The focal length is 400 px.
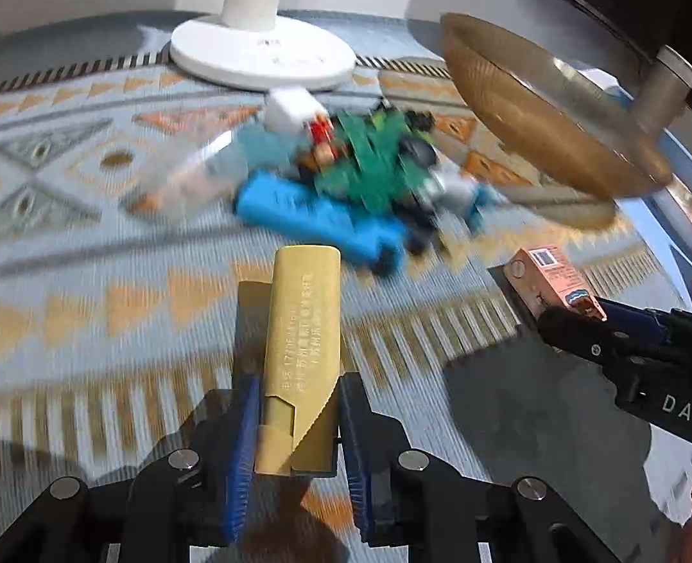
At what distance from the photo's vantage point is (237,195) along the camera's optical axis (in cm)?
17.6

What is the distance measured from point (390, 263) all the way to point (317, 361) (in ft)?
0.227

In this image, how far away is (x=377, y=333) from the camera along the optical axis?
161mm

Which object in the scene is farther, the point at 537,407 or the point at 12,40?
the point at 12,40

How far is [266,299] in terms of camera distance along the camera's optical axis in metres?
0.156

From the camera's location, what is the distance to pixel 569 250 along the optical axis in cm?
24.9

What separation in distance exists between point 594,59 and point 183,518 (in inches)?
33.58

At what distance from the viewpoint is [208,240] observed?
0.540 ft

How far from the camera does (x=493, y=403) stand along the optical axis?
0.516 ft

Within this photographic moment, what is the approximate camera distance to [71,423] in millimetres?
102

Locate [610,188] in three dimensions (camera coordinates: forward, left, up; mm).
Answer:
(251, -208, 71)

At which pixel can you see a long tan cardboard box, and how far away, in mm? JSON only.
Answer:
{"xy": [304, 343], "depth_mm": 120}

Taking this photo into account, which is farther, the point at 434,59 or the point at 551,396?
the point at 434,59

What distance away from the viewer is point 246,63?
0.802 ft

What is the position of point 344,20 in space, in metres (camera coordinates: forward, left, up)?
(0.383, -0.007, 0.299)

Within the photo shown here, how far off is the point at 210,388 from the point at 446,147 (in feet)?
0.778

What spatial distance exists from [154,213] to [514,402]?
185 millimetres
